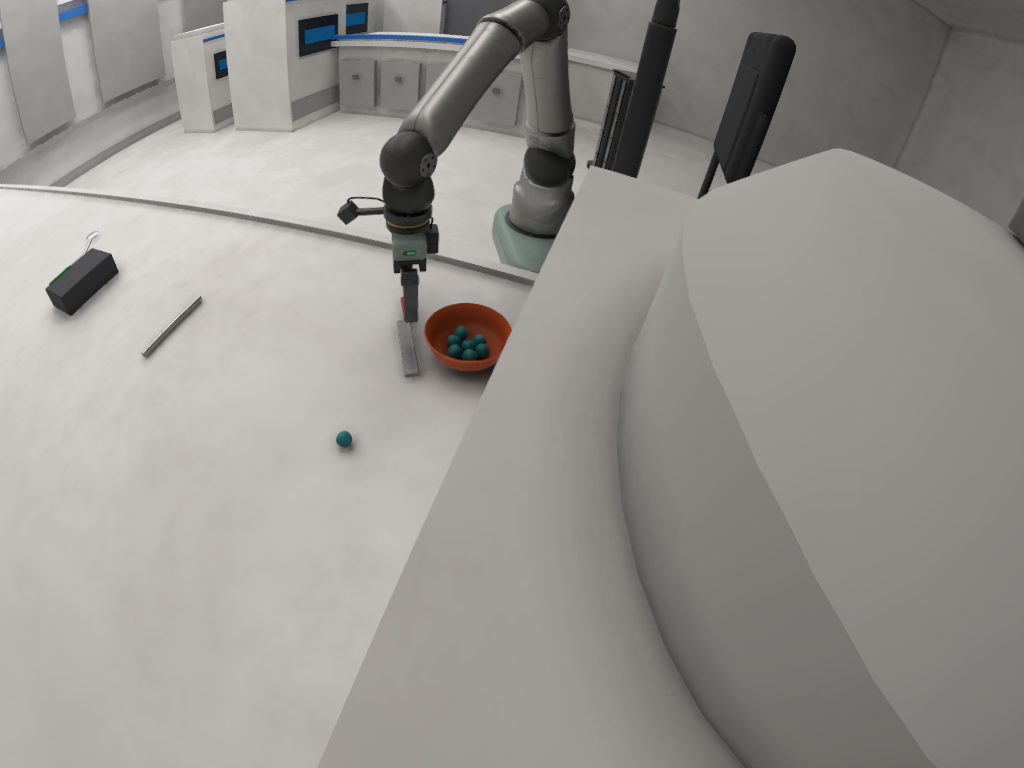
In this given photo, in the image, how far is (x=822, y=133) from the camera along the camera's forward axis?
14.363ft

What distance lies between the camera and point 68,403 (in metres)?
0.51

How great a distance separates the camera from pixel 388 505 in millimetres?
510

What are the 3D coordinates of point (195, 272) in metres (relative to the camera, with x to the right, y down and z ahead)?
(-0.650, -0.229, 0.751)

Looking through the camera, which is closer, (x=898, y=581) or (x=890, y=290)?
(x=898, y=581)

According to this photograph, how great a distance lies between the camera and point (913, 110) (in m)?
3.51

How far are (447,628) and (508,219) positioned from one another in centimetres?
102.0

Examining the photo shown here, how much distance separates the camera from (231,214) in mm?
892

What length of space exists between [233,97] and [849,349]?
5275 millimetres

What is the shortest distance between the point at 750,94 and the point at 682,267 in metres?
1.33

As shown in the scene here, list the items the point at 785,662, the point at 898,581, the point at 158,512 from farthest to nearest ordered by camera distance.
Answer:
the point at 158,512 > the point at 785,662 > the point at 898,581

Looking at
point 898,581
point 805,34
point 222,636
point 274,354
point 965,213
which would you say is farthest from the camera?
point 805,34

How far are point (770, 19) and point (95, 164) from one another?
821.2cm

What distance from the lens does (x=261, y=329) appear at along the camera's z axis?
669mm

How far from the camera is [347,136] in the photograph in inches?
138.01

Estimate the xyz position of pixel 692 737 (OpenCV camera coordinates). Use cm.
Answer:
(6.1, 12.0, 11.2)

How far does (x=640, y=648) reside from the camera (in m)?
0.13

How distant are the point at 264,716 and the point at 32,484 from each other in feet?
1.74

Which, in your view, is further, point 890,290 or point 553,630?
point 553,630

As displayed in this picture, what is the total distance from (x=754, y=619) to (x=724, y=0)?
643.7 centimetres

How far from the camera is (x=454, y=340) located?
2.190ft

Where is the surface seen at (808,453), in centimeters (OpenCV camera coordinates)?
(6.6, 1.6, 8.5)

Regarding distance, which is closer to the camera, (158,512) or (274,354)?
(158,512)
